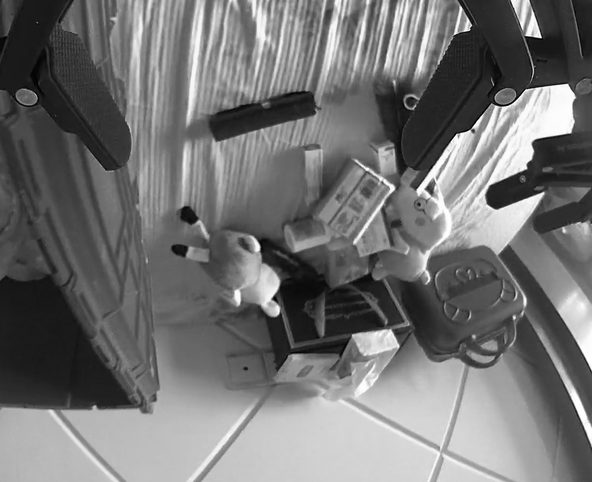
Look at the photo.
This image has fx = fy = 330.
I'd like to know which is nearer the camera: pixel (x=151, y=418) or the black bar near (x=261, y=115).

the black bar near (x=261, y=115)

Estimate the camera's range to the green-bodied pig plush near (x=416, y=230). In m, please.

about 0.587 m

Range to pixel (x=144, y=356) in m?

about 0.307 m

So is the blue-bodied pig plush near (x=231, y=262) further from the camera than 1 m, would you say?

no

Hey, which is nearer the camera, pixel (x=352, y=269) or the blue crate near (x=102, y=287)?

the blue crate near (x=102, y=287)

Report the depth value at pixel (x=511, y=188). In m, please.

about 0.191 m

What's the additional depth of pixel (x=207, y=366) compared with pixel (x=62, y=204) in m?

about 0.493 m

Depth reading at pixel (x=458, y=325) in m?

about 0.651 m

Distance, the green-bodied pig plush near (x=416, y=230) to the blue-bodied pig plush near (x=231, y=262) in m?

about 0.338 m

